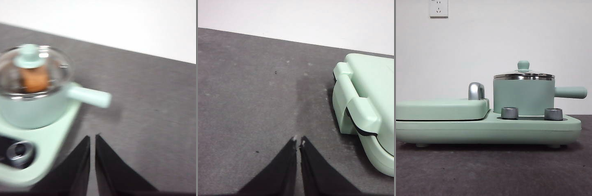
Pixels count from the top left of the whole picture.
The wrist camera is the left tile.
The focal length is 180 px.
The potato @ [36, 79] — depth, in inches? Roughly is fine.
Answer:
14
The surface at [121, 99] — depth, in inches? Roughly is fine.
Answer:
21
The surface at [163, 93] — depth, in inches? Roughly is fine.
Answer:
22
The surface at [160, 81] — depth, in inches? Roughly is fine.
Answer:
24
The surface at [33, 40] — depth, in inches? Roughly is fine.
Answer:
28
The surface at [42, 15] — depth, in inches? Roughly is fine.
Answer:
29
